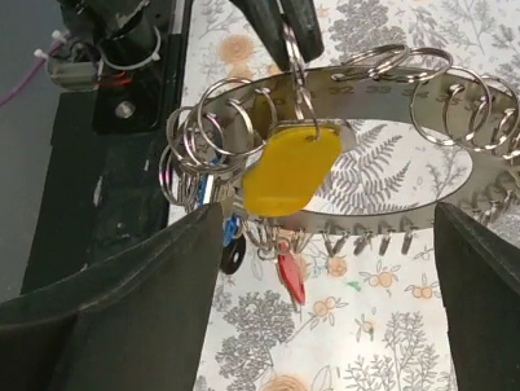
* **the keys offset left or right (metres; use signs: + is left):** +0.011
* **tool tip to the keys along axis (metres):** 0.009
